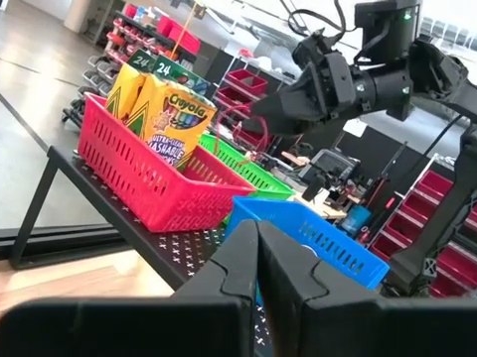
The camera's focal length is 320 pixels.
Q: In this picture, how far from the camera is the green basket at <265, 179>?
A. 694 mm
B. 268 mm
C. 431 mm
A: C. 431 mm
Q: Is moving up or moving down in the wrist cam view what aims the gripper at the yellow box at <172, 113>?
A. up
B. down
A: A. up
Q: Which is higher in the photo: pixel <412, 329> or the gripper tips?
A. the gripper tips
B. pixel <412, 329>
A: A. the gripper tips
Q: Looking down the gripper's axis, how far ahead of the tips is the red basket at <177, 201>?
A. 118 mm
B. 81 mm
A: A. 118 mm
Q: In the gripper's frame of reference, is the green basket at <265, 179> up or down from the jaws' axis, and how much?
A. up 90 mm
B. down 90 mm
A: B. down 90 mm
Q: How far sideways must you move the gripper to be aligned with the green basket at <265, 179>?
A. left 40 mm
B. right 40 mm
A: B. right 40 mm
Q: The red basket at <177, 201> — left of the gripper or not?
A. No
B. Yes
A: B. Yes
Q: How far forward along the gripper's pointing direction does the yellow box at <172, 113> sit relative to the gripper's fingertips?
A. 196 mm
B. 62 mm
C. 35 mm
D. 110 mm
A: A. 196 mm
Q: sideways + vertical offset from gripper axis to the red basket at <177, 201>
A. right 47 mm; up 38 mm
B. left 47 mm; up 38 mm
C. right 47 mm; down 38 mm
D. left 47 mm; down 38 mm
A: D. left 47 mm; down 38 mm
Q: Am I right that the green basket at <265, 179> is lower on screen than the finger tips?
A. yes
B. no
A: B. no
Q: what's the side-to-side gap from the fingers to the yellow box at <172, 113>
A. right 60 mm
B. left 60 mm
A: B. left 60 mm
